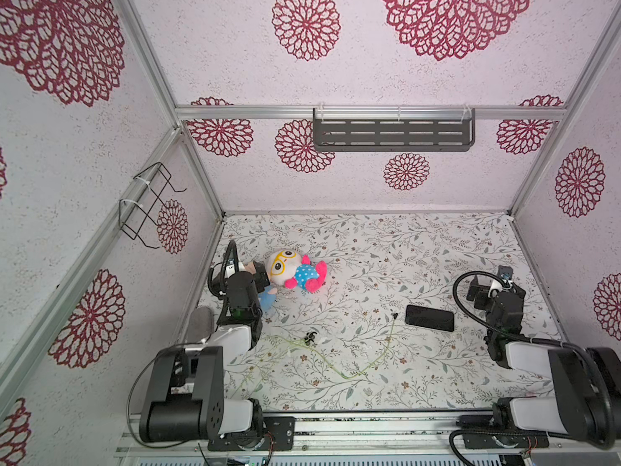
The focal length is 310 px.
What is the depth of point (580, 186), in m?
0.93
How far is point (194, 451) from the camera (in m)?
0.73
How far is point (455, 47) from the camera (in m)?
0.83
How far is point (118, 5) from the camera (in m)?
0.72
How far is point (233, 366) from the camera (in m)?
0.86
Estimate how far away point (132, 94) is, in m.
0.79
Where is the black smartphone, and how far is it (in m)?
(414, 313), 0.979 m
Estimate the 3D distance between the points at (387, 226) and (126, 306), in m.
0.84
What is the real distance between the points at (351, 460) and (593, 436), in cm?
50.7
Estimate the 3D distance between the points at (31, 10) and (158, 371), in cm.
65.6
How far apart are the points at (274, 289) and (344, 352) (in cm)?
28.3
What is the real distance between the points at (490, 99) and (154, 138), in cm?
98.7
